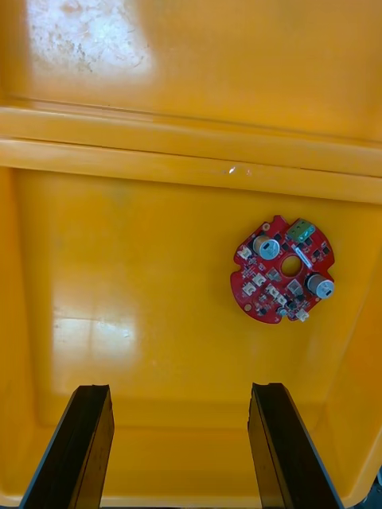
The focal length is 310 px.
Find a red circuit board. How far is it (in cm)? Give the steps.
Position in the image: (317, 251)
Opposite edges: (243, 309), (321, 231)
Apparent size = √((321 - 243)² + (309 - 231)²) = 110 px
Actual size ≈ 9.0 cm
Distance from the camera = focal length × actual size / apparent size = 310 × 9.0 / 110 = 25.4 cm
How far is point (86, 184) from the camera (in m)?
0.23
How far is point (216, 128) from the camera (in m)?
0.21
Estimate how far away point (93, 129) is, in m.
0.16
